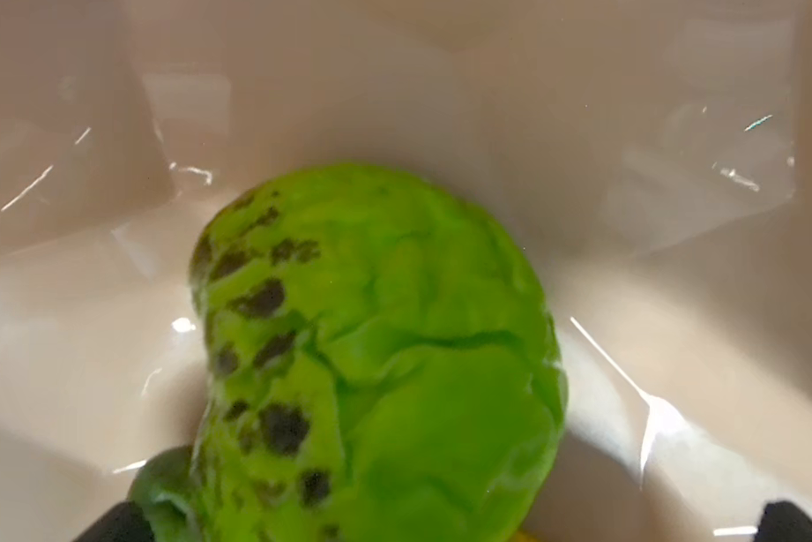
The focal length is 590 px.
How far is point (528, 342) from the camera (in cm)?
9.6
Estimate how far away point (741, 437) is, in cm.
12.9
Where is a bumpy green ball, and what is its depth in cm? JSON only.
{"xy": [389, 388], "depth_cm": 8.4}
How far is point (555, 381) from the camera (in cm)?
10.1
